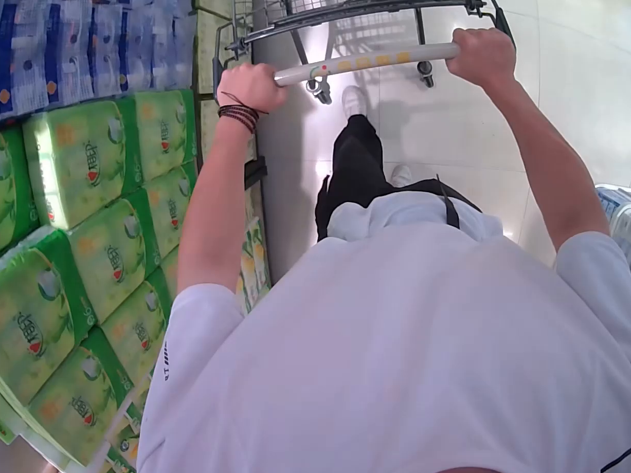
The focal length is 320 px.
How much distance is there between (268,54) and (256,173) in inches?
21.81

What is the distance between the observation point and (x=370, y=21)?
1.133 m

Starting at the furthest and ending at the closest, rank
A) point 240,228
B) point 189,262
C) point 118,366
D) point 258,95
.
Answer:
point 118,366 → point 258,95 → point 240,228 → point 189,262

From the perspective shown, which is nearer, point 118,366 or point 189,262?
point 189,262

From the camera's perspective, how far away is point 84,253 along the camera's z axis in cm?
47.1

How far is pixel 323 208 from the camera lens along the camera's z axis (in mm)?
672

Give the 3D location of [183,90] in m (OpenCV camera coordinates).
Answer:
(-0.360, -0.390, 0.735)

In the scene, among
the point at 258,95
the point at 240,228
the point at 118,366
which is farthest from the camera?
the point at 118,366

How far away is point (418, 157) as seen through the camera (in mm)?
1353

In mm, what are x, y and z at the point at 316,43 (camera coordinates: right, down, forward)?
(-5, -852, 1211)

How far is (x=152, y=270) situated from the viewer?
2.309 feet

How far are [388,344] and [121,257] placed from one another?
0.583 meters

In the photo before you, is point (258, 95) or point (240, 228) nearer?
point (240, 228)

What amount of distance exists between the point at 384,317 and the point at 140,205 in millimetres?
612

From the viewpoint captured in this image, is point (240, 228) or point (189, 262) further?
point (240, 228)

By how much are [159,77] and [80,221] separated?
0.429 metres

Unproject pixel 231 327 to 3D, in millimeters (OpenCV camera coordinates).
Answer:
(-84, 91, 299)

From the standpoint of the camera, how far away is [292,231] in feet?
5.640

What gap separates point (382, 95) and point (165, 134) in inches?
37.66

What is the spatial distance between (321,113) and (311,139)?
0.137 m

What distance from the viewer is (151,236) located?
692 mm

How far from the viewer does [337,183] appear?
0.772 m

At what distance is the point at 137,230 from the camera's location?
63.2 centimetres
